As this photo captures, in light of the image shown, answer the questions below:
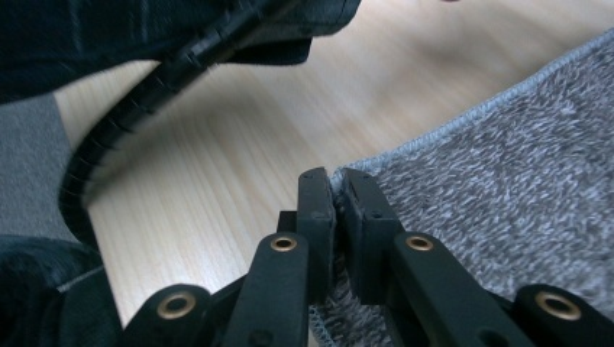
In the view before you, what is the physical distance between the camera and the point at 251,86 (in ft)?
0.610

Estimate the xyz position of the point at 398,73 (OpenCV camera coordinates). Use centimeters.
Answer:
(5.7, -6.2, 19.1)

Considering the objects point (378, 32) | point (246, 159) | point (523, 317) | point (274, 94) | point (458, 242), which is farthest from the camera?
point (378, 32)

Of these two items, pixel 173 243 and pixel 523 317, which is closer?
pixel 523 317

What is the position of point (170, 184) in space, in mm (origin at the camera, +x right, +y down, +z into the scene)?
(-67, 5, 154)

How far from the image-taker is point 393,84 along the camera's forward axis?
0.186 m

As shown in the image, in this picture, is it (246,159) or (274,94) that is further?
(274,94)

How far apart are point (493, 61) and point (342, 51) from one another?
95 mm

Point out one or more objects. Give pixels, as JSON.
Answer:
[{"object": "cloth", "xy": [509, 180]}, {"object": "black cable", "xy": [146, 101]}]

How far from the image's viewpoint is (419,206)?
5.21 inches

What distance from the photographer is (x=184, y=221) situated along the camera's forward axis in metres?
0.145

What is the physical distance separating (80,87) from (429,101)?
0.205 metres

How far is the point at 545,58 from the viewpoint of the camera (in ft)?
0.649

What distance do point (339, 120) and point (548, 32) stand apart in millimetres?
163

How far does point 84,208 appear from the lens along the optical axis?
150 millimetres

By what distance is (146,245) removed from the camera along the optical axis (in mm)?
139

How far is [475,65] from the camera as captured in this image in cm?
19.4

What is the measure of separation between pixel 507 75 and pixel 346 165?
0.125 meters
